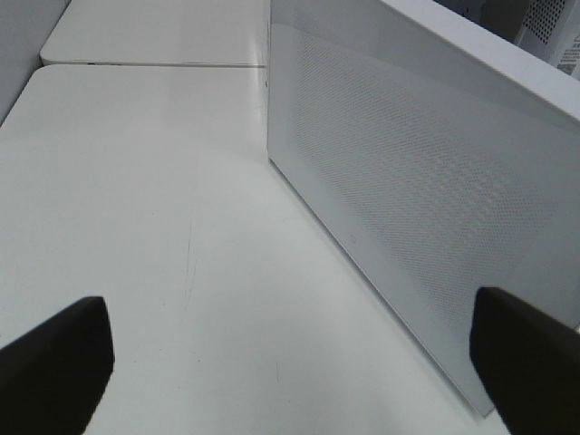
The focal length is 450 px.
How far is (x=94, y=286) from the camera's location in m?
0.426

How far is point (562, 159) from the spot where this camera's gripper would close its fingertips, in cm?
17.6

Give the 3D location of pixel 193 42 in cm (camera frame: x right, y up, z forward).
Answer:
(-15.5, 25.5, 73.6)

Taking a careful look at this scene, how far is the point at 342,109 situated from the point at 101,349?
29.5 centimetres

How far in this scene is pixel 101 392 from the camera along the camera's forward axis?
114mm

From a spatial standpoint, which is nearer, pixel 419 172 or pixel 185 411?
pixel 419 172

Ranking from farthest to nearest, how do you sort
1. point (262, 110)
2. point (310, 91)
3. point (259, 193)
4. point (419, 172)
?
point (262, 110) → point (259, 193) → point (310, 91) → point (419, 172)

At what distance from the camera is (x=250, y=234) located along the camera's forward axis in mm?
474

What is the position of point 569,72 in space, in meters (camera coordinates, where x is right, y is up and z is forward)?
(0.290, 0.129, 0.465)

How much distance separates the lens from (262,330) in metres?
0.402

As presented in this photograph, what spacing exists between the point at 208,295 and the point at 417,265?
0.635 feet

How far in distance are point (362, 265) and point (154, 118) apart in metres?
0.345

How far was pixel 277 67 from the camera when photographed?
1.454 ft

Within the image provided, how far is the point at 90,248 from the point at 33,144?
0.629 feet

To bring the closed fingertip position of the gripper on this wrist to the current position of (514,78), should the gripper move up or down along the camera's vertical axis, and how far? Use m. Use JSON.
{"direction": "up", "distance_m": 0.093}

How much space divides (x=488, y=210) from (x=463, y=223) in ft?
0.079

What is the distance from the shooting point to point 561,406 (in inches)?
3.36

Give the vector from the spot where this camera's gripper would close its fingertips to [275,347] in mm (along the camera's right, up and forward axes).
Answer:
(-11, -99, 272)

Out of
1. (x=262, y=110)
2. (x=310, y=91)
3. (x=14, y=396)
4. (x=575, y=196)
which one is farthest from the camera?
(x=262, y=110)

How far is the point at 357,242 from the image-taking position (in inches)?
16.85

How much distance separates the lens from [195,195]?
509 mm

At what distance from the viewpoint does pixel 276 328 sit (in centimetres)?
40.4

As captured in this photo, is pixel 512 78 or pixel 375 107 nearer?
pixel 512 78

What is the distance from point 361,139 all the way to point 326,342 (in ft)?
0.593

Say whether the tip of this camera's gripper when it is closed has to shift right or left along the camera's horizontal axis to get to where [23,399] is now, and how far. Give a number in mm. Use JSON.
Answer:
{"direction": "left", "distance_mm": 49}

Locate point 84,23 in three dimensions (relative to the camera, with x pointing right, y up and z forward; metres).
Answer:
(-0.342, 0.294, 0.759)

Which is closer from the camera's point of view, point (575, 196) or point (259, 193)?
point (575, 196)
